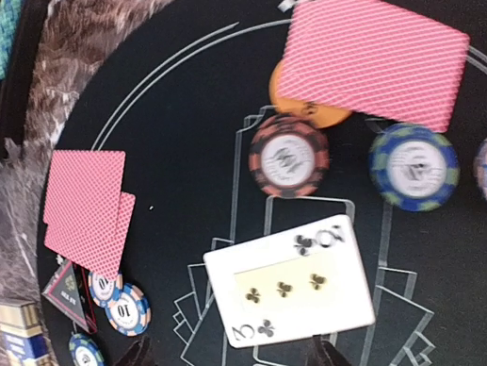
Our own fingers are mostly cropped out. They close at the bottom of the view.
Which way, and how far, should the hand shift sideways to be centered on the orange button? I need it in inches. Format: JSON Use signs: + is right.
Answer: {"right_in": 1.6}
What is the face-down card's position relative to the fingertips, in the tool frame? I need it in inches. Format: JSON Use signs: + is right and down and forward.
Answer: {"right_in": 3.0, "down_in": -3.5, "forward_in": 4.2}
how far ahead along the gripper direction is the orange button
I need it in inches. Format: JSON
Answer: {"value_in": 4.3}
